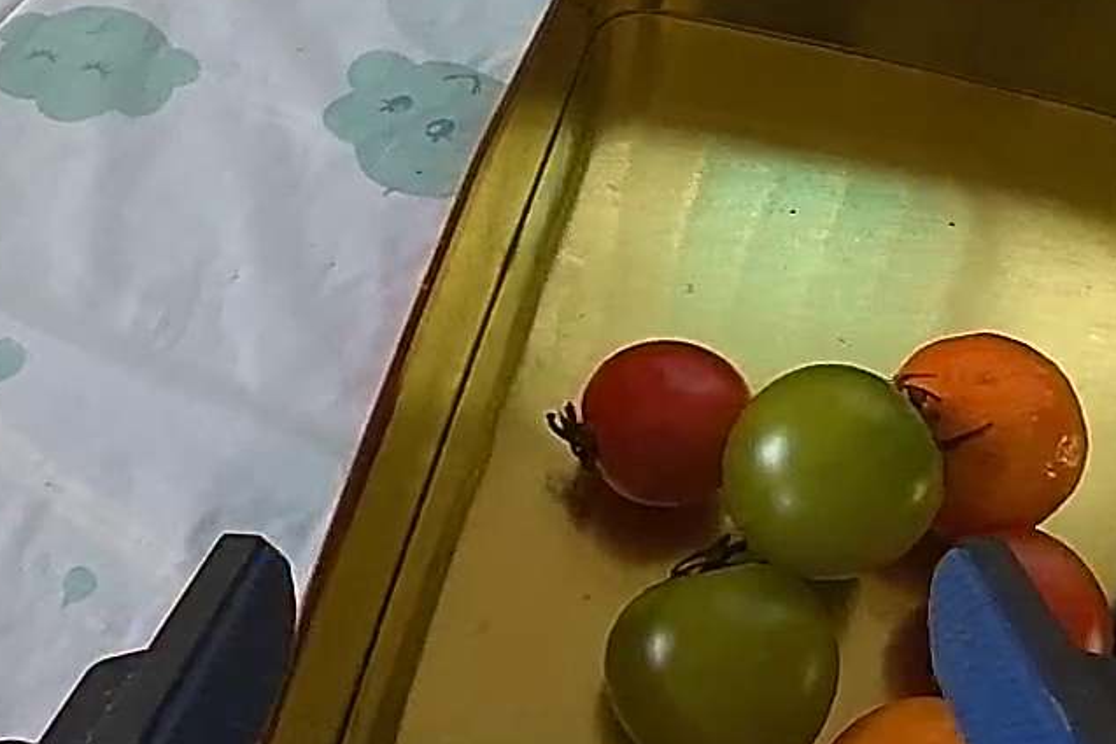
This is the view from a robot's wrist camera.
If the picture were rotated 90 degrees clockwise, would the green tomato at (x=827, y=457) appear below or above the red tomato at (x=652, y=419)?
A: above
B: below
B

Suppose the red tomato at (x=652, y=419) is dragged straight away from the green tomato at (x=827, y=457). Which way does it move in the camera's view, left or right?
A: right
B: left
B

